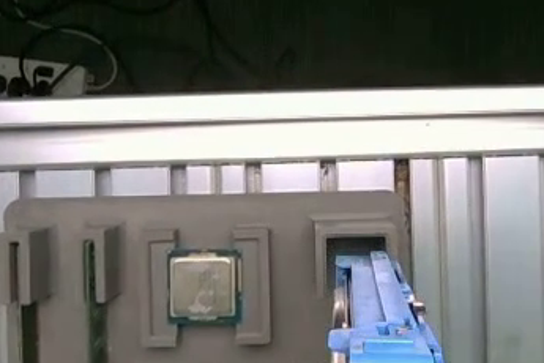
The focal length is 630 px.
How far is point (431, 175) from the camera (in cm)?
33.5
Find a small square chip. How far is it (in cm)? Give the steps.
Location: (204, 280)
Endpoints: (204, 251), (204, 322)
Size in pixels = 322 - 251 = 71 px
True size ~ 3.6 cm
Distance = focal length * true size / size in pixels = 630 * 3.6 / 71 = 31.9 cm
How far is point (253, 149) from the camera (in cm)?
33.1
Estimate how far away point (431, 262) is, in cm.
33.4
